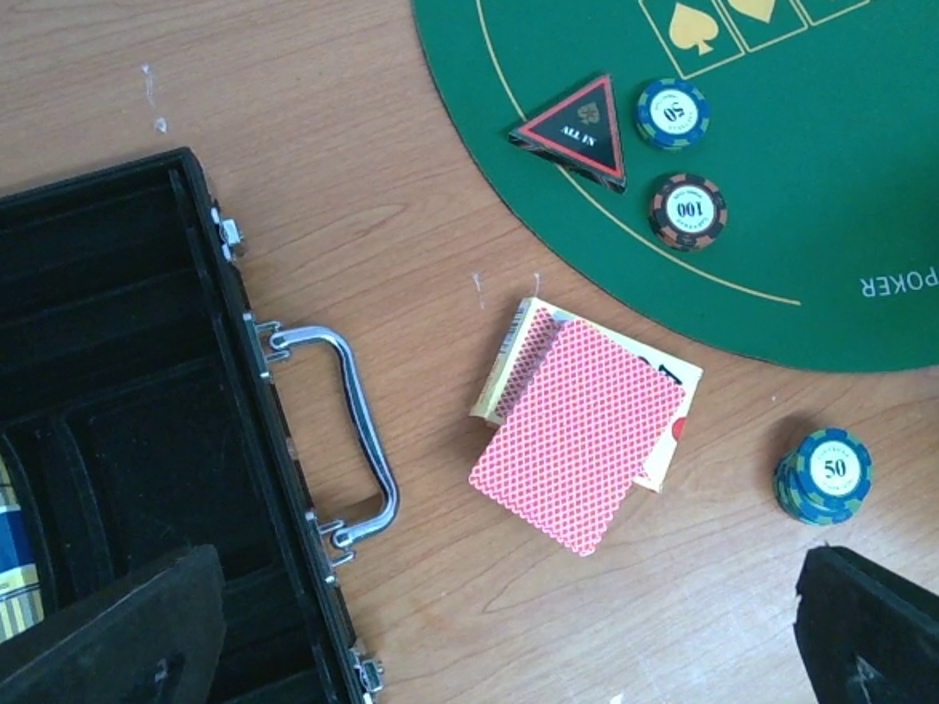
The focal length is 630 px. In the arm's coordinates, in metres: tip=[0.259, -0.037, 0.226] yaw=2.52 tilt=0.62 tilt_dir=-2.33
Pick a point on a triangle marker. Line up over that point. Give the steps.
Triangle marker: at (573, 133)
Spot straight below the gripper: (466, 508)
Offset right in the image: about 0.053 m
Offset up in the image: about 0.194 m
Image right, in the arm's axes = (cos(yaw), sin(yaw)) = (cos(2.52), sin(2.52)) = (-0.813, 0.582)
Image up, in the arm's axes = (-sin(yaw), cos(yaw)) = (-0.582, -0.813)
Move = offset right * image right + offset up * image up = 0.053 * (-0.813, 0.582) + 0.194 * (-0.582, -0.813) = (-0.156, -0.127) m
New position = tip + move = (0.259, -0.037) + (-0.156, -0.127) = (0.103, -0.164) m
Distance to move = sqrt((-0.156)^2 + (-0.127)^2) = 0.201 m
Lined up before moving (within 0.02 m)? 0.201 >= 0.02, so no
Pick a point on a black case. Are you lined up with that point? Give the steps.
Black case: at (147, 447)
Spot straight below the gripper: (466, 508)
Offset right in the image: about -0.149 m
Offset up in the image: about 0.028 m
Image right, in the arm's axes = (cos(yaw), sin(yaw)) = (cos(2.52), sin(2.52)) = (-0.813, 0.582)
Image up, in the arm's axes = (-sin(yaw), cos(yaw)) = (-0.582, -0.813)
Move = offset right * image right + offset up * image up = -0.149 * (-0.813, 0.582) + 0.028 * (-0.582, -0.813) = (0.105, -0.109) m
New position = tip + move = (0.259, -0.037) + (0.105, -0.109) = (0.364, -0.146) m
Distance to move = sqrt(0.105^2 + (-0.109)^2) = 0.151 m
Lined up (within 0.02 m)? 0.151 >= 0.02, so no
